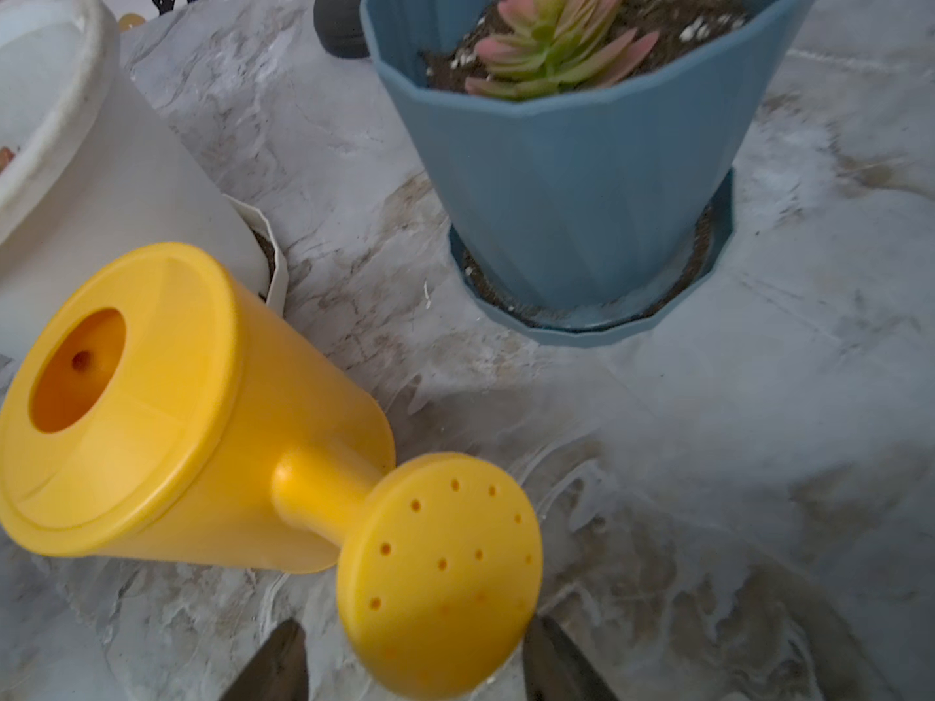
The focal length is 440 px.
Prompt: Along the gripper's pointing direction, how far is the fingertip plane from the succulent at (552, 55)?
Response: It's 0.130 m.

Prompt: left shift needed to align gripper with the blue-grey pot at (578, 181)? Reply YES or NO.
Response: NO

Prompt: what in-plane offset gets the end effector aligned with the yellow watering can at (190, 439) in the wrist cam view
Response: Jog 0.059 m left and 0.028 m up.

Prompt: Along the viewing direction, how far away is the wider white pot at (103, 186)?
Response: It's 0.176 m away.

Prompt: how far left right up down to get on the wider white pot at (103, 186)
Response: Jog 0.128 m left and 0.077 m up.

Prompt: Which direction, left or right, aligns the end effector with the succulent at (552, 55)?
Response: Looks like right.

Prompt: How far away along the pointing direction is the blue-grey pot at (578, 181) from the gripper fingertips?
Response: Close to 0.079 m.

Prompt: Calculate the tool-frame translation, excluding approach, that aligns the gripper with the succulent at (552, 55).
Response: It's 0.047 m right and 0.118 m up.

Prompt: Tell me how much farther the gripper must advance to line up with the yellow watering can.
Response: The yellow watering can is 0.031 m ahead.

